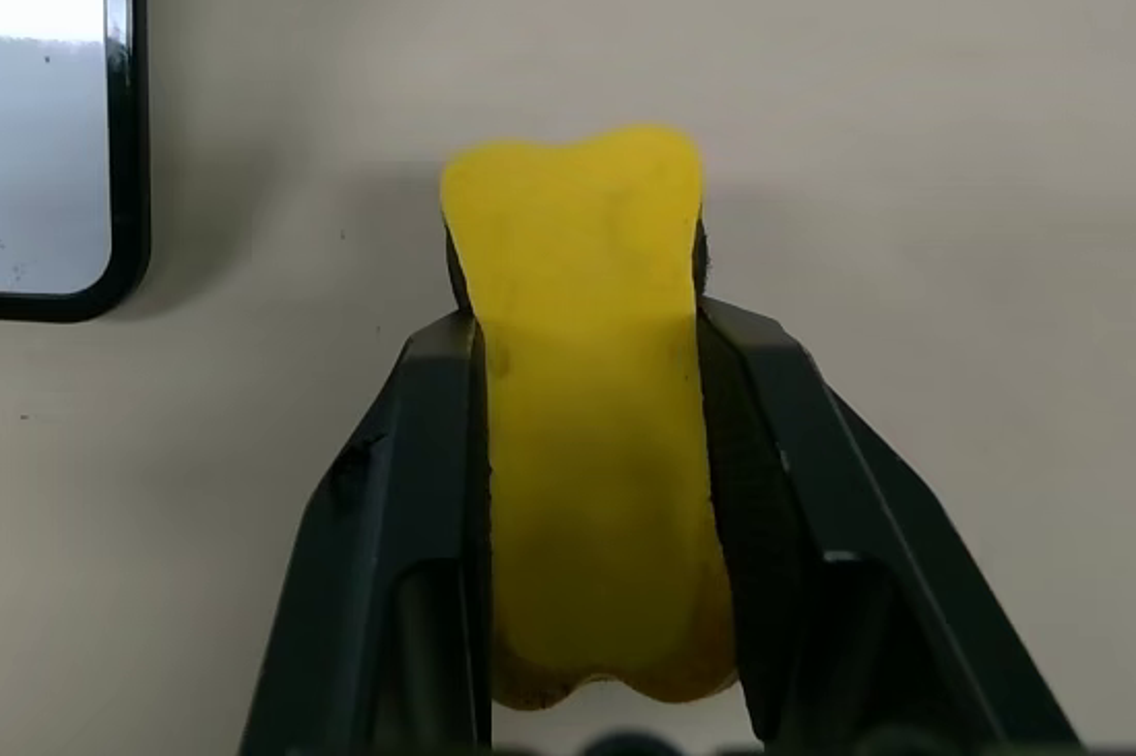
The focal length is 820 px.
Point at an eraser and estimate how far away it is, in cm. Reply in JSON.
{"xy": [587, 445], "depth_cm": 8.7}
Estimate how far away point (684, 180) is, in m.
0.104
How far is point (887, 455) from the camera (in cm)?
6.9
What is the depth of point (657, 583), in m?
0.082
